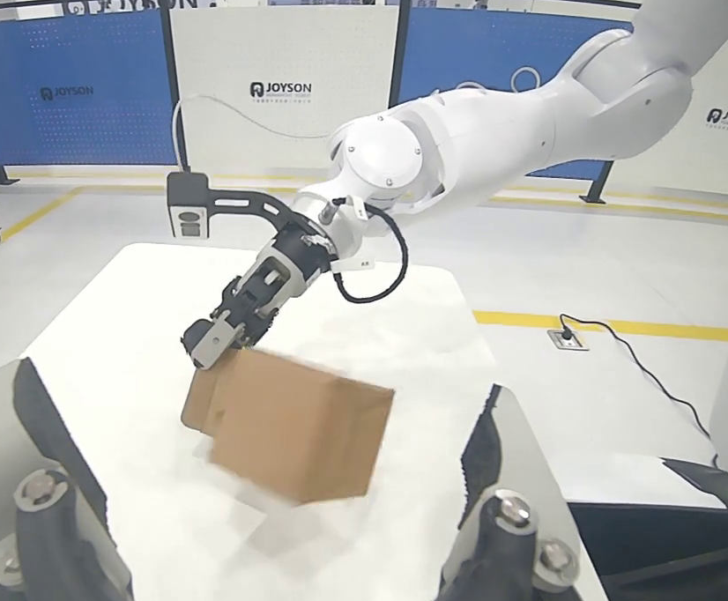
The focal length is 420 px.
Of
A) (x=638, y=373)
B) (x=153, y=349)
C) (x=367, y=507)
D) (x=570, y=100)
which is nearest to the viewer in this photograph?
(x=367, y=507)

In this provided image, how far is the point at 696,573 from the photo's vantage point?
0.62m

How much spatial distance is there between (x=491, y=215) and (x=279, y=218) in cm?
281.9

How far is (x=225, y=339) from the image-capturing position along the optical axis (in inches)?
13.47

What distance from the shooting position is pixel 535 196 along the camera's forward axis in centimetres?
342.4

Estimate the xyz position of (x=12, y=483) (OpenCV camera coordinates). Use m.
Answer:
(-0.068, 0.035, 0.066)

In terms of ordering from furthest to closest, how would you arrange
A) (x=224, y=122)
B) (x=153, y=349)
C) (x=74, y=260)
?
(x=224, y=122) > (x=74, y=260) > (x=153, y=349)

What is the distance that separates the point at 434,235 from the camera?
8.750ft

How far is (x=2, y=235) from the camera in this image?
2.15 m

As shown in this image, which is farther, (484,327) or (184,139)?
(184,139)

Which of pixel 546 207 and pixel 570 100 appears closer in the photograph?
pixel 570 100

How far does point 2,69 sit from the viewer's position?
2.65m

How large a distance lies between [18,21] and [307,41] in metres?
1.89

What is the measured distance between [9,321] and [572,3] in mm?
3520

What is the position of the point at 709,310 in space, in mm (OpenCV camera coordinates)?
(1563, 52, 2163)

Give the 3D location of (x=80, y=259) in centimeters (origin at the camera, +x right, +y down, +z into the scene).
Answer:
(-144.5, -23.6, 199.5)

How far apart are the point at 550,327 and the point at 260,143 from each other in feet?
7.50

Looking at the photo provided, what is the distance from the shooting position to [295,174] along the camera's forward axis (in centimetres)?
323.9

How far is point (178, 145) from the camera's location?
3.06 metres

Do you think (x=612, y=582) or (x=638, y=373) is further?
(x=638, y=373)

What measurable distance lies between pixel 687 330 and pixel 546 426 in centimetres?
102.2

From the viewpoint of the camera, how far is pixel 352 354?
543 mm

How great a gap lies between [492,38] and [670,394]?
230.2cm
